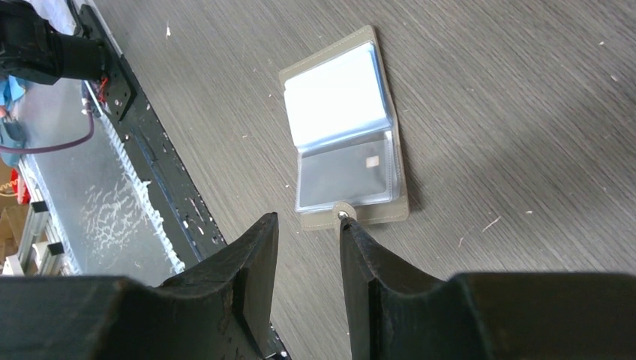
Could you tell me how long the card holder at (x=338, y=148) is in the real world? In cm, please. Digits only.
14.3
